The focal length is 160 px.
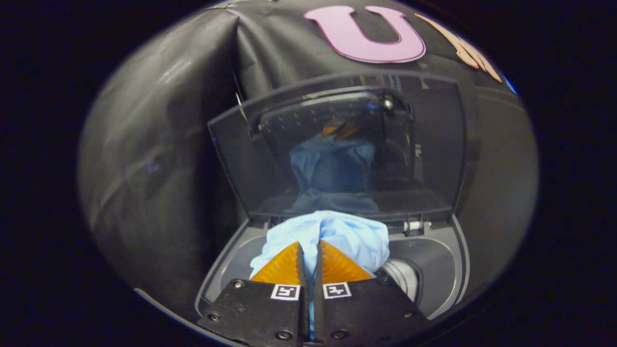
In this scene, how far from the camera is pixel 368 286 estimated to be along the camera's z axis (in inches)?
2.40

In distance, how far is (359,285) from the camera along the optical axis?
64mm

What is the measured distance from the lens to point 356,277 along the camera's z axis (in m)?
0.078

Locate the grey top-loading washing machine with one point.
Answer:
[434, 270]

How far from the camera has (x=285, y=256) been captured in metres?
0.107

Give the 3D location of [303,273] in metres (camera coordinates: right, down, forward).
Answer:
(-0.006, 0.069, 0.084)

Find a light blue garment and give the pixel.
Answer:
(349,236)

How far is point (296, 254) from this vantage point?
0.364 ft

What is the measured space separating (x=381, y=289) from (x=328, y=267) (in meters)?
0.044

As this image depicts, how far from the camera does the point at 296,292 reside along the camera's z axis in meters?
0.059

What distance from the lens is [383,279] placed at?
2.58 inches

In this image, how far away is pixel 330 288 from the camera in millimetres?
64

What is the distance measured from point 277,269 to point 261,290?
1.21 inches

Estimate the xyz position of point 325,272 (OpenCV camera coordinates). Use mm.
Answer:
(8, 69, 86)
